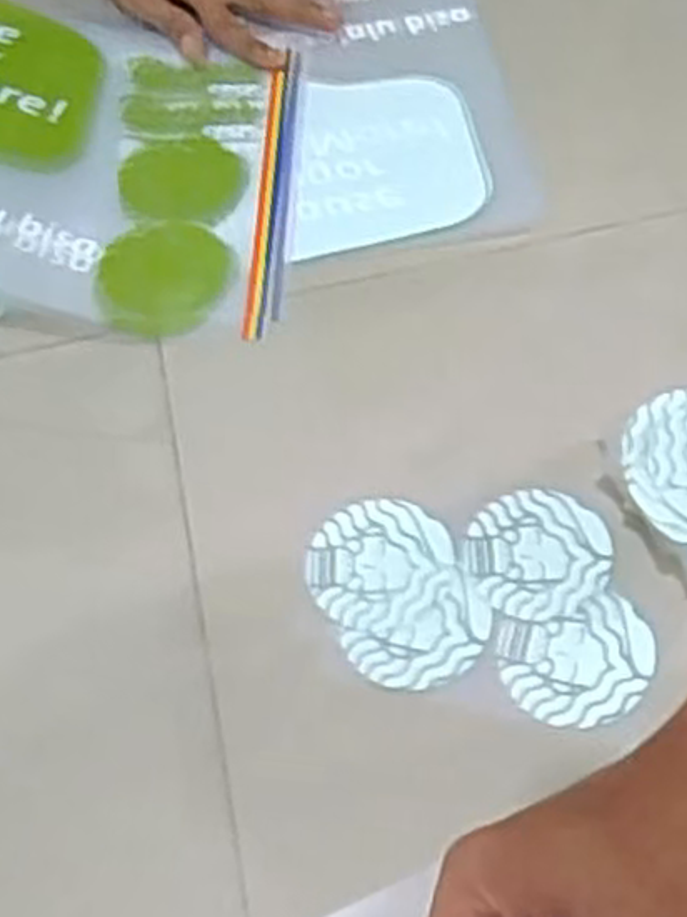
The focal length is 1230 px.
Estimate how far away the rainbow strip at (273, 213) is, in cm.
71.3
